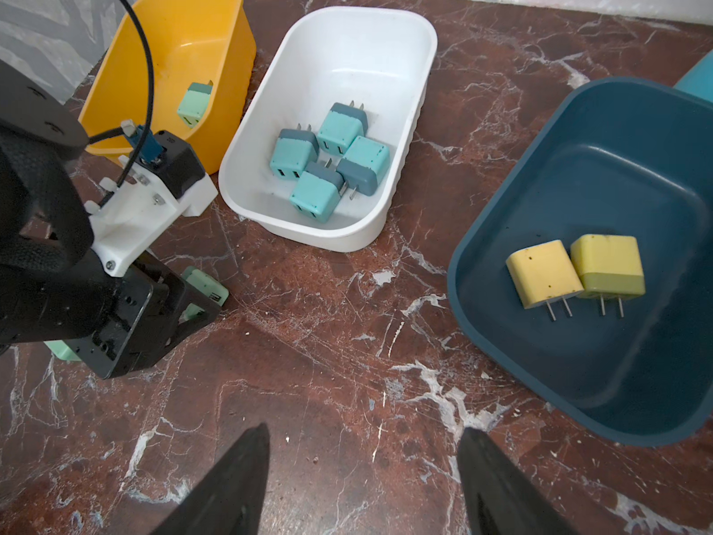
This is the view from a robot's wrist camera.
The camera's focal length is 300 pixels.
> Of the spot at pixel x=106, y=426 and the dark blue bin at pixel x=638, y=380, which has the smaller depth?
The dark blue bin at pixel x=638, y=380.
> In this picture, how far from the camera is the spot at pixel x=100, y=339?
Around 20.1 cm.
> closer one? the spot at pixel x=82, y=343 / the spot at pixel x=608, y=143
The spot at pixel x=82, y=343.
> Is the spot at pixel x=179, y=402 less than 20 cm away from where the picture was taken?
Nope.
> The spot at pixel x=163, y=273 is how far from the camera?
Around 22.6 cm.
> I'm wondering how far the spot at pixel x=179, y=402 is from the dark blue bin at pixel x=638, y=380.
Around 38.3 cm.
